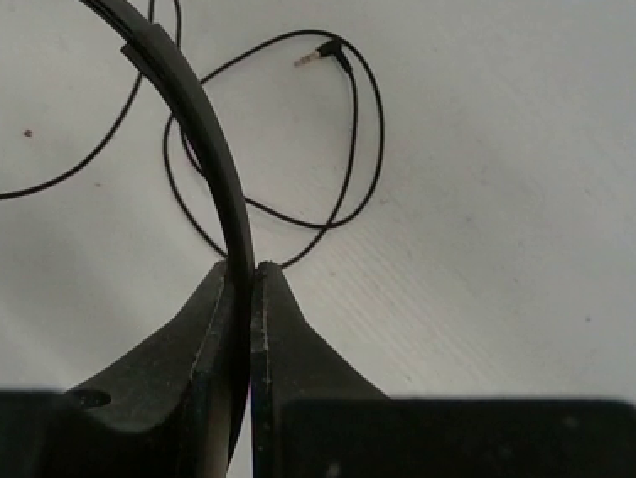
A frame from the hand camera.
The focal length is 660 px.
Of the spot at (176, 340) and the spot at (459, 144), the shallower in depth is the spot at (176, 340).
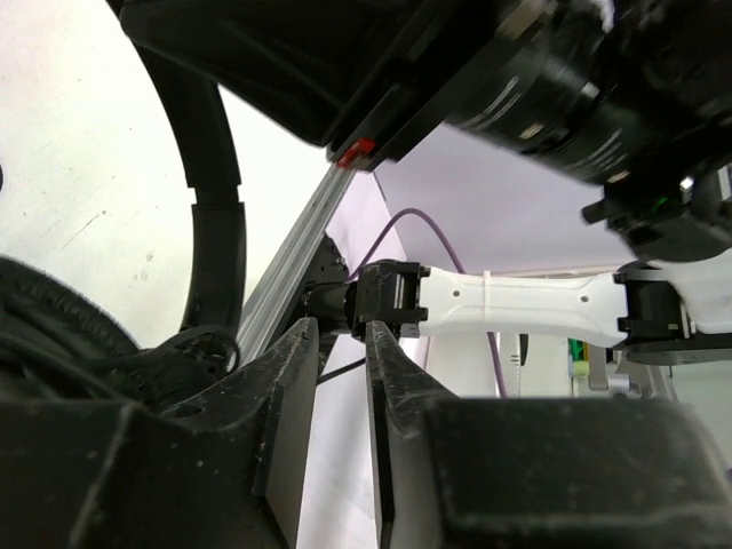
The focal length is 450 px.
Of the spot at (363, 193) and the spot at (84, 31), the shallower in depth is the spot at (84, 31).
